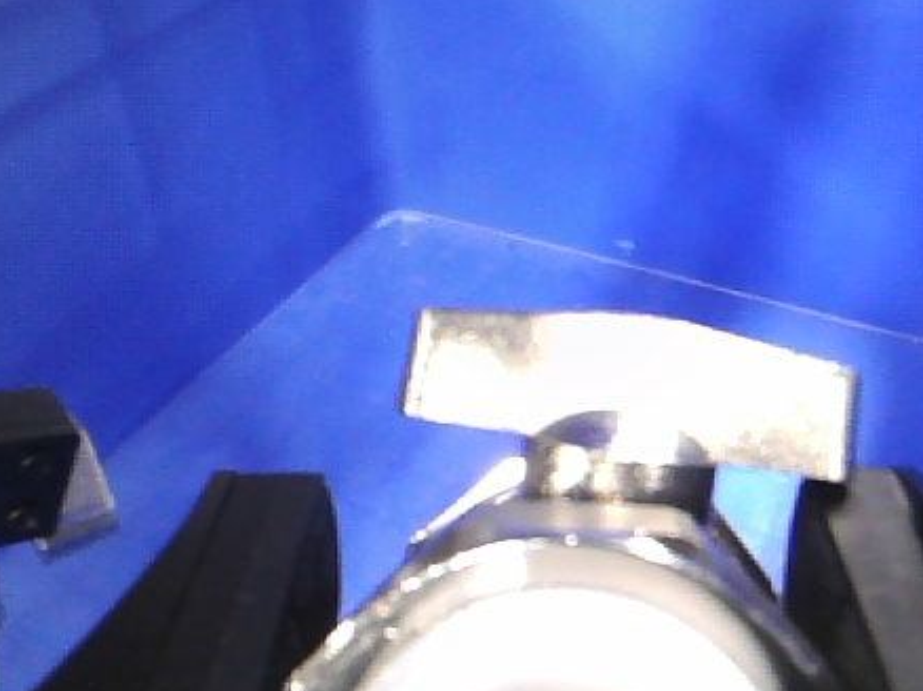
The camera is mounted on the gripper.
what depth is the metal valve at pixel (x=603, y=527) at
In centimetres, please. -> 9.7 centimetres or so.
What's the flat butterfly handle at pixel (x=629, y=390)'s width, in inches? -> roughly 0.6 inches
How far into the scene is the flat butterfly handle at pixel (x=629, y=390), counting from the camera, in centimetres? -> Roughly 10.9 centimetres.
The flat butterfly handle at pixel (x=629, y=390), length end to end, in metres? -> Estimated 0.047 metres.
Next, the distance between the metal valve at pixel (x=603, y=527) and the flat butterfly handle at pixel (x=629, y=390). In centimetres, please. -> It comes to 1.7 centimetres.
